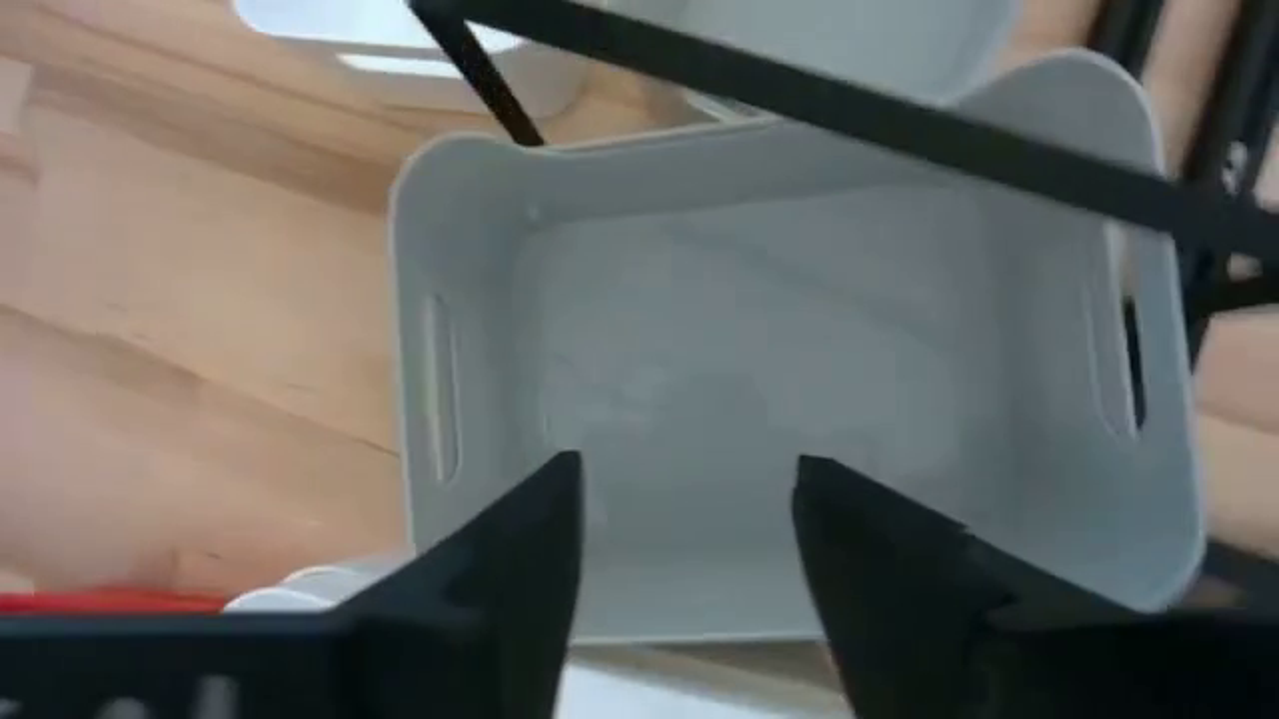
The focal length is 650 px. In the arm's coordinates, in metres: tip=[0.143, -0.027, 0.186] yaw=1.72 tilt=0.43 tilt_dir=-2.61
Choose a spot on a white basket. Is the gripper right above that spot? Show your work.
White basket: at (712, 300)
Spot straight below the gripper: (730, 422)
Error right in the picture ≈ -0.008 m
Error up in the picture ≈ 0.056 m
Picture right, in the arm's axes = (cos(yaw), sin(yaw)) = (cos(1.72), sin(1.72)) = (-0.149, 0.989)
Picture up, in the arm's axes = (-sin(yaw), cos(yaw)) = (-0.989, -0.149)
Move = error right · picture right + error up · picture up = -0.008 · (-0.149, 0.989) + 0.056 · (-0.989, -0.149) = (-0.054, -0.016) m
Target = tip + move = (0.143, -0.027) + (-0.054, -0.016) = (0.089, -0.043) m
Distance to move = √((-0.054)² + (-0.016)²) = 0.056 m
Lined up (within 0.02 m)? 0.056 ≥ 0.02, so no
